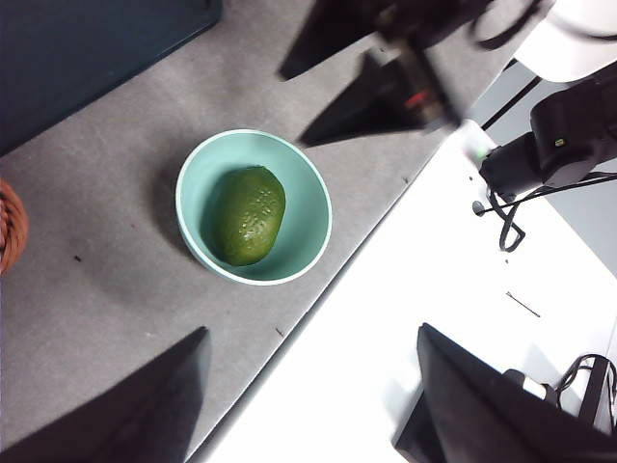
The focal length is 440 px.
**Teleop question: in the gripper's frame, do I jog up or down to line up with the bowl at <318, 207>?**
down

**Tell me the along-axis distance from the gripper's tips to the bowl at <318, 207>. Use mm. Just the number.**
235

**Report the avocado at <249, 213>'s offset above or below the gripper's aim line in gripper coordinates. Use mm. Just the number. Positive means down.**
29

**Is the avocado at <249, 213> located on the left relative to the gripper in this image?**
yep

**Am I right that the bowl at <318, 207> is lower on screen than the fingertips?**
nope

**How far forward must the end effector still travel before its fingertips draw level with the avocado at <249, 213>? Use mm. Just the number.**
200

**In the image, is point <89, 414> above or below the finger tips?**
below

